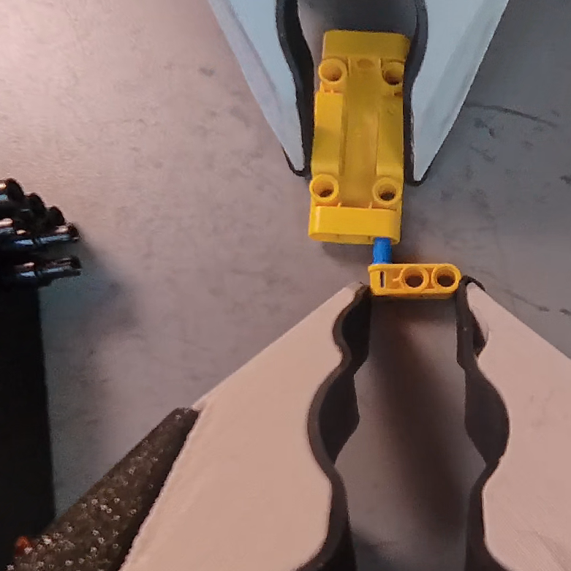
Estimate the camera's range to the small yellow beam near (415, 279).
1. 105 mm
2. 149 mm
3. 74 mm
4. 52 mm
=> 2
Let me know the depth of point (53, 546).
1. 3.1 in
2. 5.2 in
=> 1
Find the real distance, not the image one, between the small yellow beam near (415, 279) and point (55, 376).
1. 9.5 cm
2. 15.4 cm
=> 1
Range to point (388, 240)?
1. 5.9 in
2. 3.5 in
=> 1
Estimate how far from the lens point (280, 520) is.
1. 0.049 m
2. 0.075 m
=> 2
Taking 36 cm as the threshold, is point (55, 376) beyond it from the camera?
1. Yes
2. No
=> 2
